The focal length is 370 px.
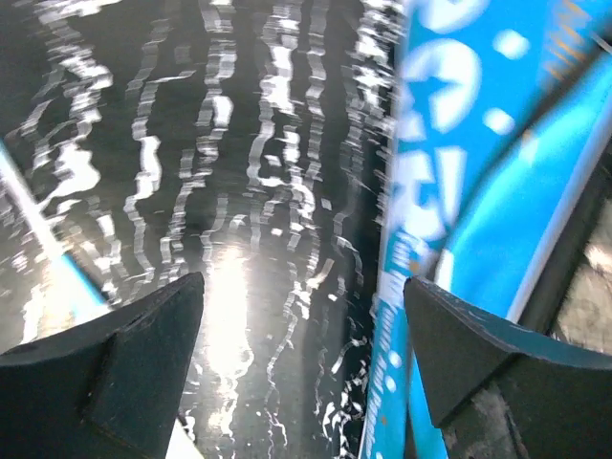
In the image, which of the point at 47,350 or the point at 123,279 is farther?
the point at 123,279

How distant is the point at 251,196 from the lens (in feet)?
1.145

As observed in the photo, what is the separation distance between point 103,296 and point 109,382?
0.257 m

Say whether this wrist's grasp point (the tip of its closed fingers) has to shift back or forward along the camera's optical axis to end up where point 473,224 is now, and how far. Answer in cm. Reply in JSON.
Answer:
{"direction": "forward", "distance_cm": 15.3}

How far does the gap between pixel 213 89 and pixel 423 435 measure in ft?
1.143

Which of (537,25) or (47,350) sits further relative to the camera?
(537,25)

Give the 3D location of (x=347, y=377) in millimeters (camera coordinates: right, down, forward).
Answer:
(43, 153, 395)

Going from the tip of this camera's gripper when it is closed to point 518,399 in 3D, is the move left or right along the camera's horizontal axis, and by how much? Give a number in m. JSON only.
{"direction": "right", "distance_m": 0.041}

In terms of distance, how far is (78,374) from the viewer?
0.068 meters

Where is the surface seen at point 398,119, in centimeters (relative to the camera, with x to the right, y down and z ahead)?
(9.7, -12.2, 39.8)

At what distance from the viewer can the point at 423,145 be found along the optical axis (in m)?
0.353

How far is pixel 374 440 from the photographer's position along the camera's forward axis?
374mm

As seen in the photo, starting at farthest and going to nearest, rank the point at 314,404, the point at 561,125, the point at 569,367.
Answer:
the point at 314,404
the point at 561,125
the point at 569,367

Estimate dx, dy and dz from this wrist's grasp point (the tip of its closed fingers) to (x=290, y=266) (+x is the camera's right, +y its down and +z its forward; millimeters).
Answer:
(-15, 13, 216)

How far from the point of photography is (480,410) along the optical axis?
8.3 centimetres

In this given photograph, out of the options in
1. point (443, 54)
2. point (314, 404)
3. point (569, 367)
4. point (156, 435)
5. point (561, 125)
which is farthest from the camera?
point (314, 404)

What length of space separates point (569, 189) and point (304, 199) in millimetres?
219

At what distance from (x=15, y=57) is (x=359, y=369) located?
1.340ft

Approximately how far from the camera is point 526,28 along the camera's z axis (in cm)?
29.8

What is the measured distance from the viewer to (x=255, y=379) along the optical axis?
1.166 ft

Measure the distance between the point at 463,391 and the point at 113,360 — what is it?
82 mm

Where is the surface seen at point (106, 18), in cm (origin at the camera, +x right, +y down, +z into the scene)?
(-16.2, -17.3, 29.8)

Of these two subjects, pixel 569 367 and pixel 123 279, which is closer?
pixel 569 367

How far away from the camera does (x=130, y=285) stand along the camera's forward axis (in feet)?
1.018

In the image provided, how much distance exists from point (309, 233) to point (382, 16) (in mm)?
248

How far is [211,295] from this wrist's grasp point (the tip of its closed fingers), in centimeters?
20.9

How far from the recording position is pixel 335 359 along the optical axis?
1.274 feet
